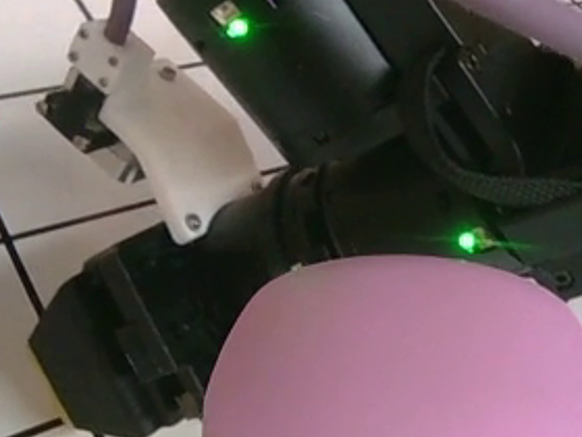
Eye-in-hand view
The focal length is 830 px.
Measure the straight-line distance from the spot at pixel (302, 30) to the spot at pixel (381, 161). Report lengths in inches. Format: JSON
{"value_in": 2.0}

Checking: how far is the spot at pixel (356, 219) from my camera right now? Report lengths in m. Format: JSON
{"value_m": 0.238}

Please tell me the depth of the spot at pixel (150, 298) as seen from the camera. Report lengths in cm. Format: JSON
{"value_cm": 26.0}

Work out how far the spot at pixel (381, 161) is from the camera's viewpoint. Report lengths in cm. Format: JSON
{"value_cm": 23.4}

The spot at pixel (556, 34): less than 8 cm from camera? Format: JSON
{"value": false}

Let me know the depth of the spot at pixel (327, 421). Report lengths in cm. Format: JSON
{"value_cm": 7.0}

